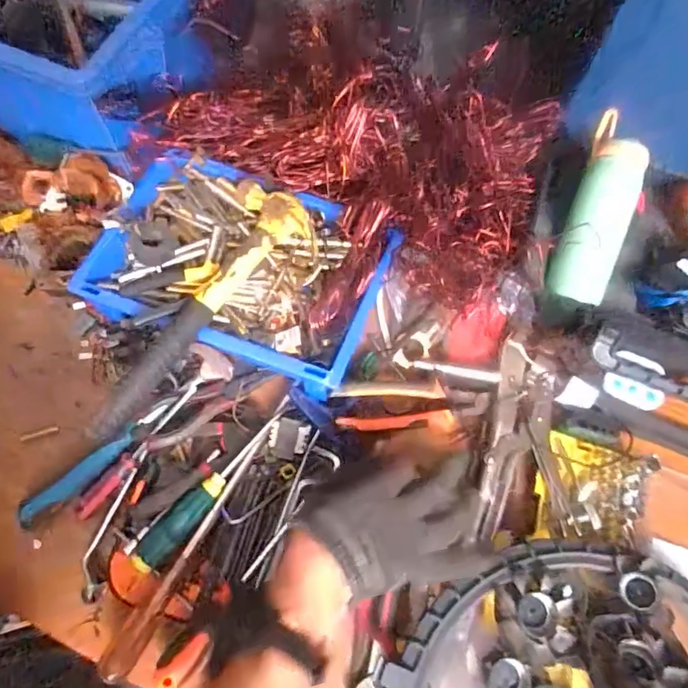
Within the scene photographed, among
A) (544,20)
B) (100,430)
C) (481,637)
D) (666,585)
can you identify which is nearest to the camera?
(666,585)

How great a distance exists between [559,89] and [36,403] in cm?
73.6

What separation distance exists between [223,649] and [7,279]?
530 mm

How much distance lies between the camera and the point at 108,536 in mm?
538

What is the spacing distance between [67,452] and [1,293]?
0.244 meters

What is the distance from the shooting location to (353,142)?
0.567 metres

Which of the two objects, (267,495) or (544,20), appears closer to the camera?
(267,495)

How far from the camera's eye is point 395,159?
0.572 meters

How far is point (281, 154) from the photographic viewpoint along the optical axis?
23.81 inches

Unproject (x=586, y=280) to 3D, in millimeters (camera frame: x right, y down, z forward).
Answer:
(278, -73, 594)

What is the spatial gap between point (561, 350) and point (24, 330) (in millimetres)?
653

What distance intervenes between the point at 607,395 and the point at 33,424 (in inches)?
25.98

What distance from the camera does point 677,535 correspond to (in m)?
0.572

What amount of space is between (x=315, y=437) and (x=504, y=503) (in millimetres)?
211

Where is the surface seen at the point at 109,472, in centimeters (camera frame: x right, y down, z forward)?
(-24.8, 13.5, 54.7)

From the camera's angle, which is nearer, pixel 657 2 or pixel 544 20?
pixel 657 2

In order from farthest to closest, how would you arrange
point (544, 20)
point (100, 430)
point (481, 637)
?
point (544, 20) → point (100, 430) → point (481, 637)

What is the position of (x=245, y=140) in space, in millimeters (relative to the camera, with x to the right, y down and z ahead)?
(-117, -242, 615)

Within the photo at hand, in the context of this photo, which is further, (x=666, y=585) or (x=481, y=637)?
(x=481, y=637)

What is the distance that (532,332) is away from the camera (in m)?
0.603

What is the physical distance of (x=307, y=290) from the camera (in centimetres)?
57.0

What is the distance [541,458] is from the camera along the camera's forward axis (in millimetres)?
545

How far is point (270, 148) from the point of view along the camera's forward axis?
0.612m
